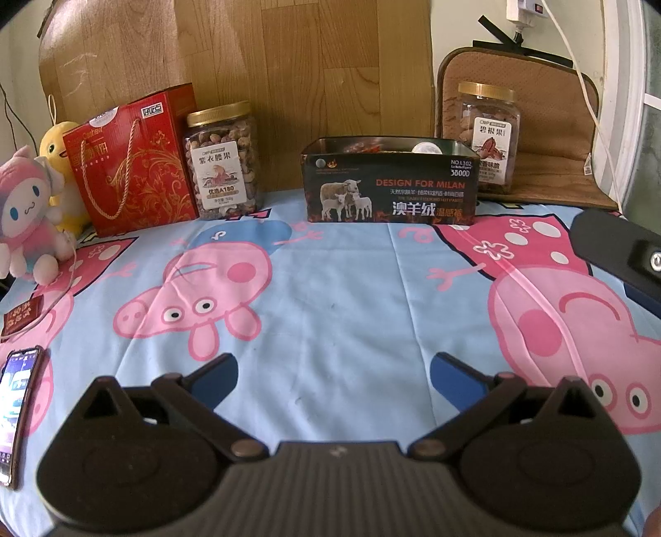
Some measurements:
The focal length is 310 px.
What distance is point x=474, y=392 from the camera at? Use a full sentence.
The depth at point x=474, y=392 is 10 cm.
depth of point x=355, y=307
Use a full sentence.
From the viewpoint of this photo, point x=355, y=307 is 24 cm away.
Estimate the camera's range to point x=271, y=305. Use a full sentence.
Point x=271, y=305 sits 25 cm from the camera.
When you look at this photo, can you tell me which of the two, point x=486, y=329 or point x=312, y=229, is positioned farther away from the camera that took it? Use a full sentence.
Between point x=486, y=329 and point x=312, y=229, the object deeper in the scene is point x=312, y=229.
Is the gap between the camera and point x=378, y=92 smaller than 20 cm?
No
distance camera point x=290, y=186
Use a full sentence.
The z-distance from the camera to point x=290, y=186 is 49 cm.
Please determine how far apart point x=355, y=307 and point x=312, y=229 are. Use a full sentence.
The straight-line distance between point x=355, y=307 and point x=312, y=229 is 14 cm.
